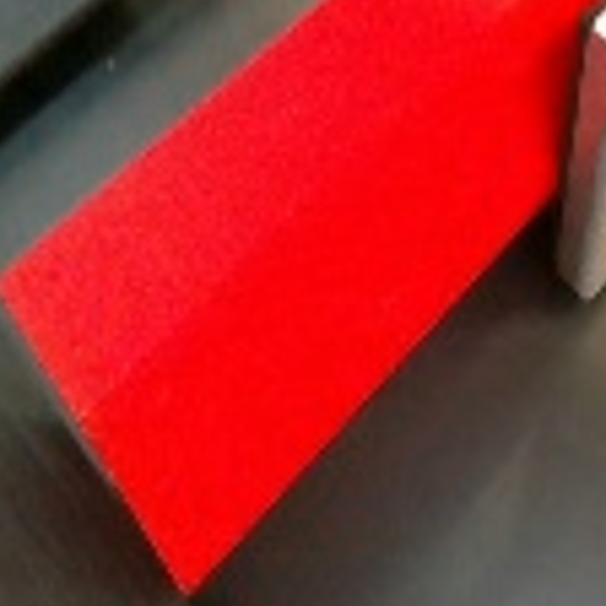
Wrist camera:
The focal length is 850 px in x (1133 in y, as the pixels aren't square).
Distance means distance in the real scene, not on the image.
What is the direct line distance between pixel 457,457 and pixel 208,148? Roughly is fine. 5 cm
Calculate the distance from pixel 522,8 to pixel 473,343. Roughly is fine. 4 cm
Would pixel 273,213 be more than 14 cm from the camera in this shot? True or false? false
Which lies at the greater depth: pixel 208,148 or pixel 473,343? pixel 473,343
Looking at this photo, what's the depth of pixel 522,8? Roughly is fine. 11 cm
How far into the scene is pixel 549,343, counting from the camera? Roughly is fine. 13 cm
